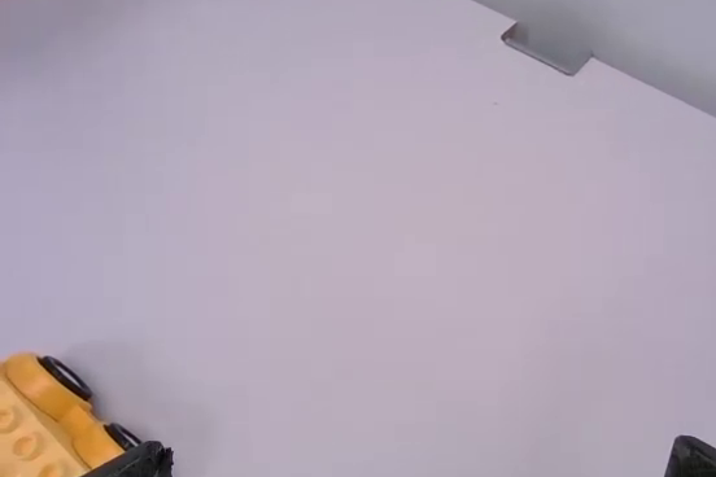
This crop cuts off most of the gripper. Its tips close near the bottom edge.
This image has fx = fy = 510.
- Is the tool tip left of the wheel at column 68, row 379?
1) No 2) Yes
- 1
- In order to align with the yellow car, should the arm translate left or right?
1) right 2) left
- 2
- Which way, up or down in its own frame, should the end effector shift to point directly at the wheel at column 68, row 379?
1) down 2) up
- 1
